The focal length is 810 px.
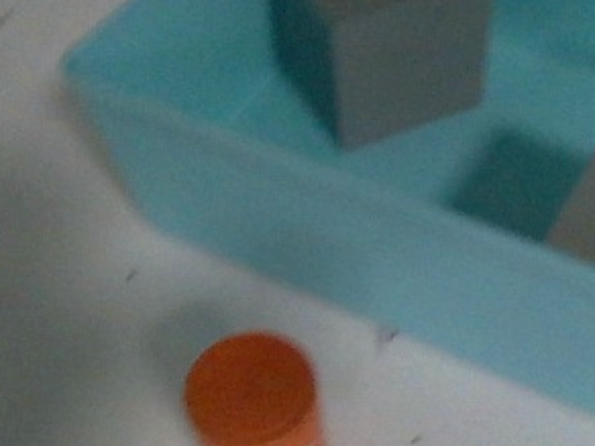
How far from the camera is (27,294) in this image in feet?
1.43

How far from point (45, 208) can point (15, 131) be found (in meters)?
0.08

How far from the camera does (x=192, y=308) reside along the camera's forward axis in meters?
0.42

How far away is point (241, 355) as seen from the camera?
28.8cm

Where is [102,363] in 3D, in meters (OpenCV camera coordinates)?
(-0.095, 0.069, 0.402)

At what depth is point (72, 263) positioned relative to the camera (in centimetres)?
44.8

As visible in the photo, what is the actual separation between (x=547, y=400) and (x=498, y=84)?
219 mm

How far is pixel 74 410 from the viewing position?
38.6 cm

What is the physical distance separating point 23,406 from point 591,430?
0.27 metres

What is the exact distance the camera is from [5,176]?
50.2cm

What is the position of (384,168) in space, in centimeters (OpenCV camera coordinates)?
(5.0, -3.1, 46.5)

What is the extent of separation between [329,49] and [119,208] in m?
0.15

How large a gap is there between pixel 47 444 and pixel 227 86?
0.22 meters

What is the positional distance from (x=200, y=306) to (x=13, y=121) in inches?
8.03

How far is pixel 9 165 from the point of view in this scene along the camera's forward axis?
0.51m

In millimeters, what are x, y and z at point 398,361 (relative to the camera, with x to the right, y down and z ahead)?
(49, 67, 385)

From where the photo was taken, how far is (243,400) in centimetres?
27.7

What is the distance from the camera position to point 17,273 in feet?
1.47
